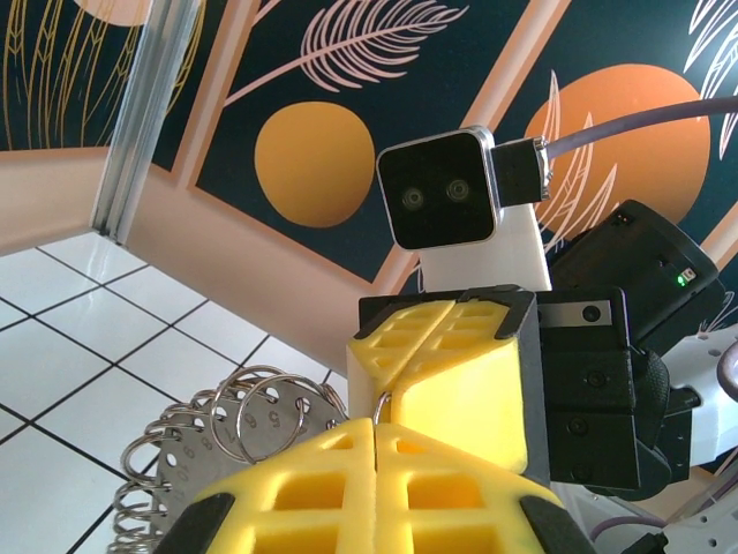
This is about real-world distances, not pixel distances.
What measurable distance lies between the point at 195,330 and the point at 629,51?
0.629 meters

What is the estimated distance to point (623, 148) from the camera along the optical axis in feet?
1.879

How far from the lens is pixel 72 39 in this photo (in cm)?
50.7

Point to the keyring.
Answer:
(271, 421)

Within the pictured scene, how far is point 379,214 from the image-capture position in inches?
25.88

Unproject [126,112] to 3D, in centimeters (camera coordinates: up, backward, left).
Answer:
(23.6, -64.1, 34.1)

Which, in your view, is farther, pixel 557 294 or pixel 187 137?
pixel 187 137

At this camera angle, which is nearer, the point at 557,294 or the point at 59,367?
the point at 557,294

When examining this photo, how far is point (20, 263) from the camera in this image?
0.527 metres

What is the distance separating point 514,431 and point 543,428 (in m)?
0.026

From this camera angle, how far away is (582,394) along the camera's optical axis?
0.517 ft

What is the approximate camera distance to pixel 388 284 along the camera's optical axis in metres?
0.687

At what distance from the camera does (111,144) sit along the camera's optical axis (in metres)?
0.656

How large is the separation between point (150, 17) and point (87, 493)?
57.0 centimetres

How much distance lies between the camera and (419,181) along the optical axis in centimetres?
17.6

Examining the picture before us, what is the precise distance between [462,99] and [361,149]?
5.85 inches

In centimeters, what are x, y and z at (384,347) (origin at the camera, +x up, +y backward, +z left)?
(-2.0, -13.4, -0.5)

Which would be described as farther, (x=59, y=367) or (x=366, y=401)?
(x=59, y=367)
